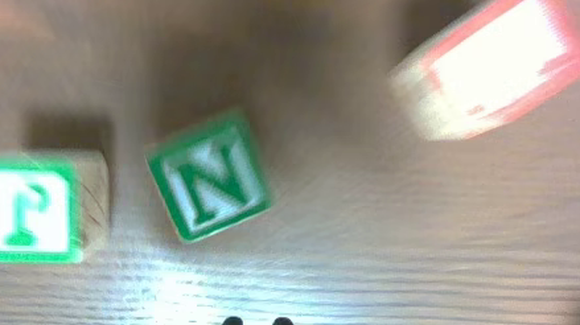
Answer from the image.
Wider than 2 inches? I mean the block @ (x=204, y=164). No.
